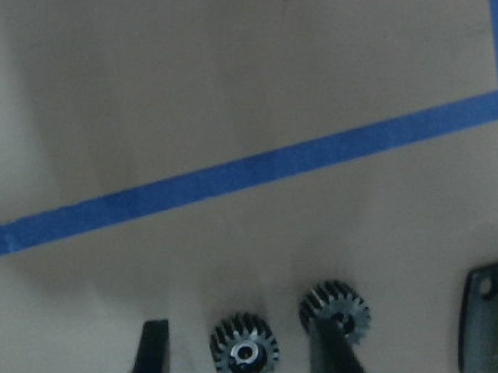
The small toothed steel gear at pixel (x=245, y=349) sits 20 mm from the gripper's fingertips.
